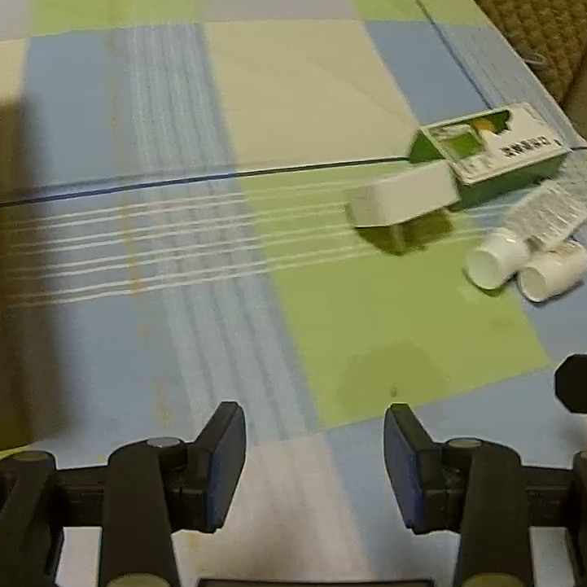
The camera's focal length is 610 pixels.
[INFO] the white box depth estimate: 342mm
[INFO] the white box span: 67mm
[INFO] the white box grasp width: 29mm
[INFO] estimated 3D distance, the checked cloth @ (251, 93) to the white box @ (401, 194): 158mm
